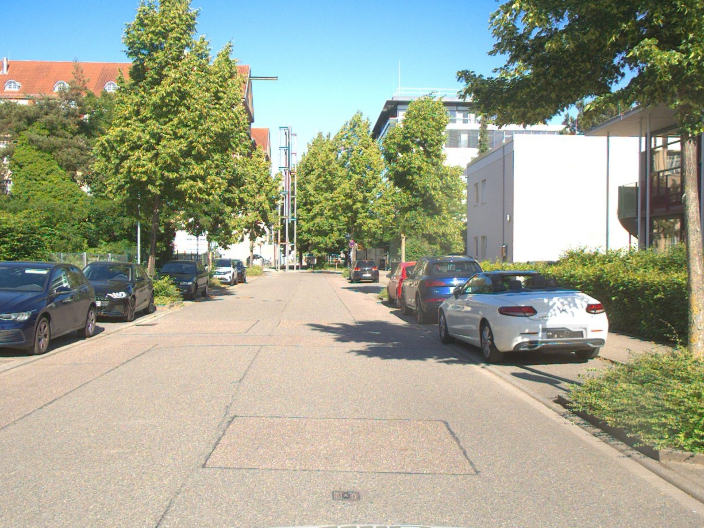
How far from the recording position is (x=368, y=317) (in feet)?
66.9

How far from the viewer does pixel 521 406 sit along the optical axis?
7.99 m

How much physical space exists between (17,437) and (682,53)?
6832 millimetres

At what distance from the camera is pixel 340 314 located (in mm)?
21022

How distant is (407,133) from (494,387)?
20.6 metres

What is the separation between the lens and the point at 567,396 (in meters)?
7.95

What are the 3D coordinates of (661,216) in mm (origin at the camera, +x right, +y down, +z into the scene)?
(13139, -1929, 30621)

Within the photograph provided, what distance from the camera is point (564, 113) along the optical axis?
26.7 feet

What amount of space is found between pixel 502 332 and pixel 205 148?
511 inches

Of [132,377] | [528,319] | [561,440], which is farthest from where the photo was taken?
[528,319]

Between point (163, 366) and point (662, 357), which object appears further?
point (163, 366)

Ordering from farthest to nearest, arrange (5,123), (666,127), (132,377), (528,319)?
1. (5,123)
2. (666,127)
3. (528,319)
4. (132,377)

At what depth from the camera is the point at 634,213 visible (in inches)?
1197

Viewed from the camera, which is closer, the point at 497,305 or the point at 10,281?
the point at 497,305

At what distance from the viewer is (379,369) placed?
34.4ft

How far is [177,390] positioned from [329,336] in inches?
265

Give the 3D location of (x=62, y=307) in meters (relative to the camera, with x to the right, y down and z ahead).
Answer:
(-5.11, 0.73, 12.50)

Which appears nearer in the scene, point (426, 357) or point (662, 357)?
point (662, 357)

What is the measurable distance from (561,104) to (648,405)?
339 centimetres

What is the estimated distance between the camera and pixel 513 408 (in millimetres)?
7877

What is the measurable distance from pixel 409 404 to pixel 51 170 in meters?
31.3

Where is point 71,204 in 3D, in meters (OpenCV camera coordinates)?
(-13.64, -2.77, 34.54)

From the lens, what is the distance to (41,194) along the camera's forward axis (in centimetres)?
3404
